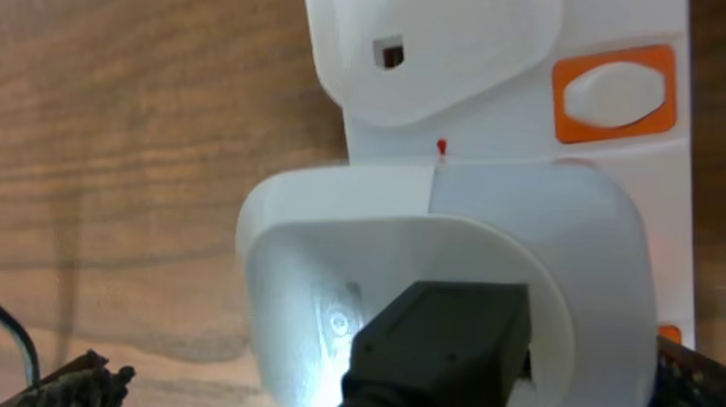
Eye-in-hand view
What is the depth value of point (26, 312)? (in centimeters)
It's roughly 19.9 cm from the lens.

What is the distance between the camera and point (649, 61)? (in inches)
Roughly 3.4 in.

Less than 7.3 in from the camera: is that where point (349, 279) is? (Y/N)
Y

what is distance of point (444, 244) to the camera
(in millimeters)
Depth: 72 mm.

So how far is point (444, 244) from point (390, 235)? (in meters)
0.008 m

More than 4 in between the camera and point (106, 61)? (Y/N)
Y

